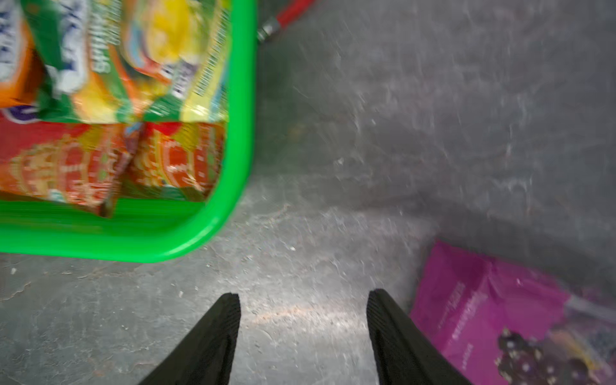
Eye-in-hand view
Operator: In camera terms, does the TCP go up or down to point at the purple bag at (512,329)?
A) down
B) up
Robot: A
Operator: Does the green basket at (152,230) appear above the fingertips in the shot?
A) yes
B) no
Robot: A
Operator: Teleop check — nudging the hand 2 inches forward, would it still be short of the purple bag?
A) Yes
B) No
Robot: B
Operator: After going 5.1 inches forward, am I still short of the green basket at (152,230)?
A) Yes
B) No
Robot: B
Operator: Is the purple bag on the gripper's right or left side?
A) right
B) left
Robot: A
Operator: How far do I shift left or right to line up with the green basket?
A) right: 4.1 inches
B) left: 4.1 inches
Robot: B
